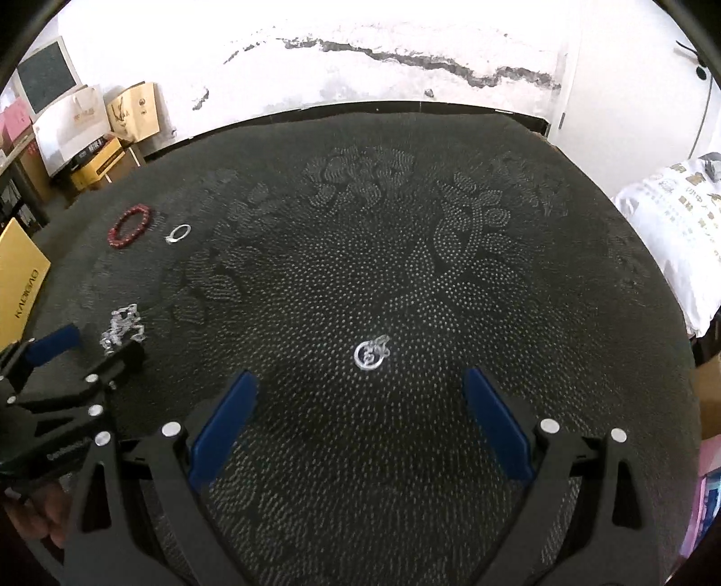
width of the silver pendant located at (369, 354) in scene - 0.6in.
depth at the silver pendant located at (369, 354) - 4.9in.
